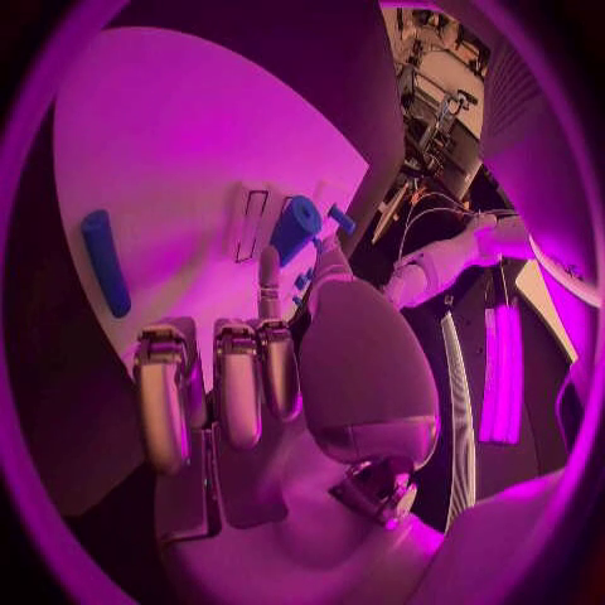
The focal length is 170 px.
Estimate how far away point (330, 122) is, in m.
0.13
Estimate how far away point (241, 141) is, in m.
0.09
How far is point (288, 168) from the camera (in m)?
0.13
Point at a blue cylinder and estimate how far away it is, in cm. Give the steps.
Pixel: (301, 219)
Opposite edges: (280, 218), (306, 243)
Span in the image = sqrt((306 - 280)^2 + (243 - 218)^2) = 36 px
Real span: about 2.9 cm
Distance from the camera = focal length * real span / span in the image = 170 * 2.9 / 36 = 13.7 cm
